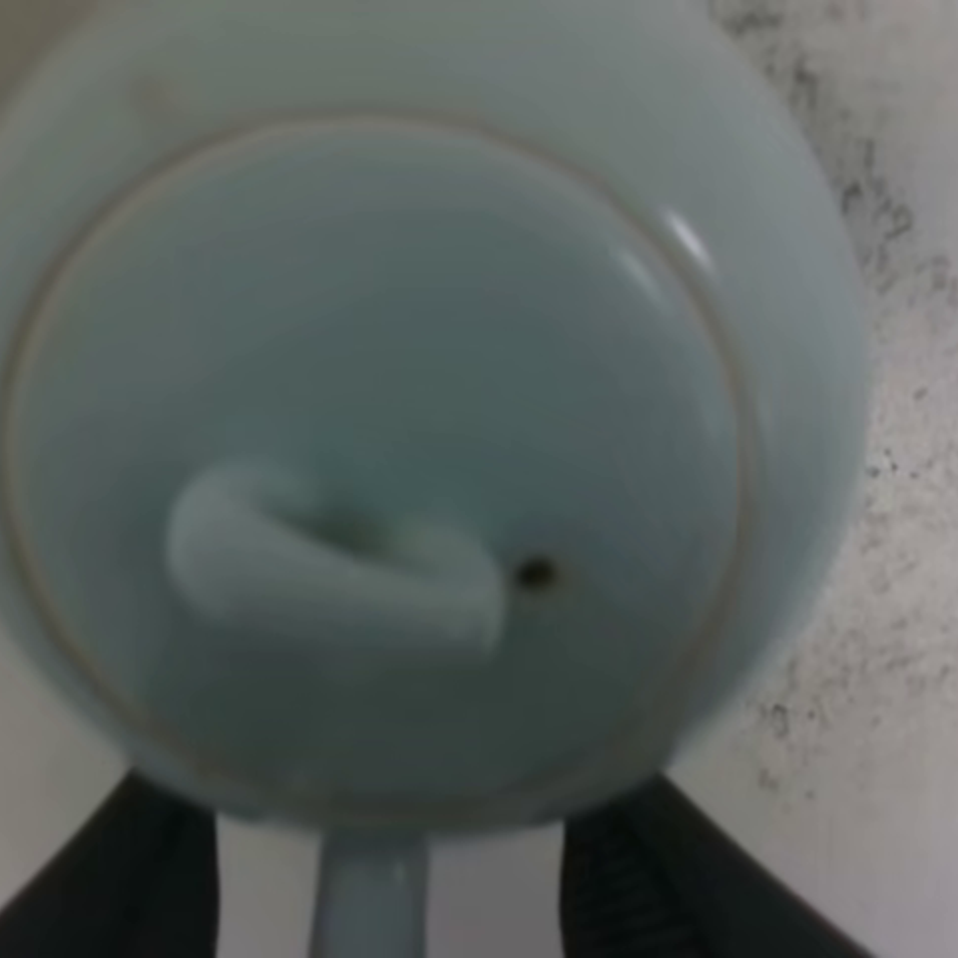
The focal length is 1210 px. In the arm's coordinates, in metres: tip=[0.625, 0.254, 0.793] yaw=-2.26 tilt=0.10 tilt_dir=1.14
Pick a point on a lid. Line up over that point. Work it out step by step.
Lid: pixel (368, 444)
Where the gripper would land: (417, 580)
Gap right in the image ≈ 0.001 m
Gap up in the image ≈ 0.051 m
Image right, in the arm's axes = (cos(yaw), sin(yaw)) = (cos(-2.26), sin(-2.26)) = (-0.636, -0.772)
Image up, in the arm's axes = (-sin(yaw), cos(yaw)) = (0.772, -0.636)
Move = gap right * image right + gap up * image up = 0.001 * (-0.636, -0.772) + 0.051 * (0.772, -0.636) = (0.039, -0.033) m
Goal = tip + move = (0.625, 0.254) + (0.039, -0.033) = (0.664, 0.221) m
Length of the move = sqrt(0.039^2 + (-0.033)^2) = 0.051 m
Lined up before moving (within 0.02 m)? 0.051 >= 0.02, so no
